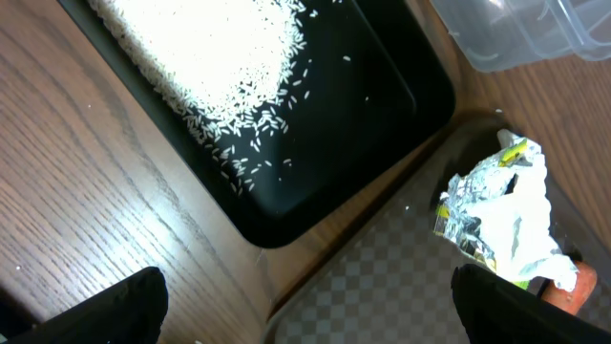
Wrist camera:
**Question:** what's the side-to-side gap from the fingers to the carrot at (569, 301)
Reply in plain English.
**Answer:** 0.235m right, roughly.

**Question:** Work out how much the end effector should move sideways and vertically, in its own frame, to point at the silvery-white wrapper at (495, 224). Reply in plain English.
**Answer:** The gripper should go 0.154m right and 0.076m down.

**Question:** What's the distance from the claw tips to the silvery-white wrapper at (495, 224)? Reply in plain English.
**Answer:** 0.220m away.

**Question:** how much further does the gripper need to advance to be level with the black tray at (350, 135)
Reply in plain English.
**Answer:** 0.170m along the approach axis.

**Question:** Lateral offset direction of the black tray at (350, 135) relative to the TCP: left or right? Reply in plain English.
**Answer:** Confirmed: right.

